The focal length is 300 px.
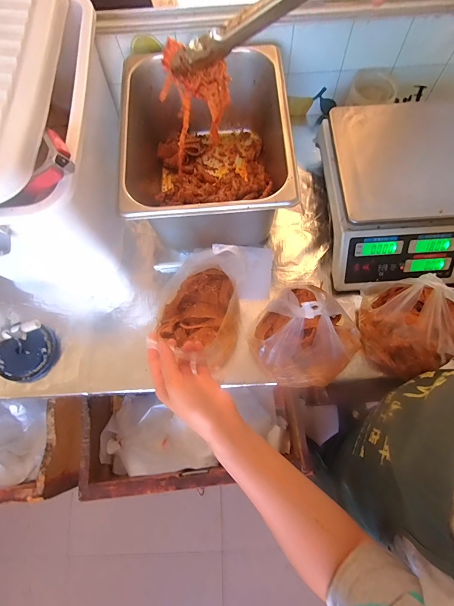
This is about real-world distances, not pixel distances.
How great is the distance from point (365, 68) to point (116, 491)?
884 mm

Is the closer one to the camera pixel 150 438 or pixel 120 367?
pixel 120 367

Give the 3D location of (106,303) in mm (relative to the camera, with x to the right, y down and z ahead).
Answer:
(-215, 4, 549)

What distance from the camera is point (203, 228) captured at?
0.54m

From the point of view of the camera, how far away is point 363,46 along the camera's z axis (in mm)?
569

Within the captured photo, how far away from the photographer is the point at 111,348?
1.708 feet

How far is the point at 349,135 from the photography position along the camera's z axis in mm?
510

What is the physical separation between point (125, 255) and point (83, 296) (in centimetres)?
10.6

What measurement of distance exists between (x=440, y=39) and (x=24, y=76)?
2.191 feet

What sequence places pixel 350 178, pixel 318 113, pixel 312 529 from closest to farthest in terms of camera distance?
pixel 312 529
pixel 350 178
pixel 318 113

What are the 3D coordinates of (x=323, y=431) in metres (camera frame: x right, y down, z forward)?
(0.392, 0.526, 1.150)

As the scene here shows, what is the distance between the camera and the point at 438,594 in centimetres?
16.3

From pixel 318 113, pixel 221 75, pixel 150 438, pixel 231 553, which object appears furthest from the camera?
pixel 231 553

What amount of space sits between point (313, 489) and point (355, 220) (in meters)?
0.37

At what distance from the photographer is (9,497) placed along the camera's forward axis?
491mm

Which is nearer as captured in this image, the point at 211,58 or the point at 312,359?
the point at 211,58

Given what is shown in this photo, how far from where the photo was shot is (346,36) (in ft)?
1.83

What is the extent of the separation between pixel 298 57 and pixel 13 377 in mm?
754

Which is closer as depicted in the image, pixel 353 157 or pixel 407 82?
pixel 353 157

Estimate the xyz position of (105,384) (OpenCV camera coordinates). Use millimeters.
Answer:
(-200, 138, 492)

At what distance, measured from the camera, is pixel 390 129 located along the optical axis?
19.86 inches

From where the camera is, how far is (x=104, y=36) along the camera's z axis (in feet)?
1.83

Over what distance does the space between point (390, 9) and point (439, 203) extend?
1.160ft
